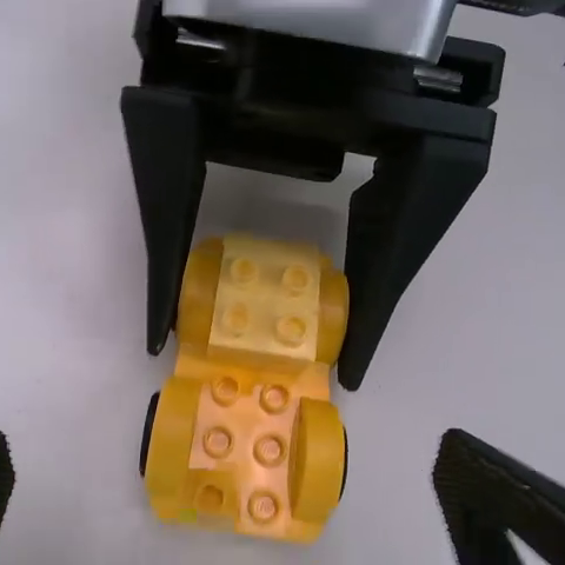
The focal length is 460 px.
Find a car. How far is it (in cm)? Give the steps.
Position in the image: (251, 369)
Endpoints: (234, 530), (279, 241)
Span in pixels = sqrt((279 - 234)^2 + (530 - 241)^2) = 292 px
Actual span ≈ 8.8 cm
Distance from the camera = focal length * actual span / span in pixels = 460 * 8.8 / 292 = 13.9 cm
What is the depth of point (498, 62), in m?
0.12
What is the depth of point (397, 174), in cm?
13.6
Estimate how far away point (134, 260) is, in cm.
18.6
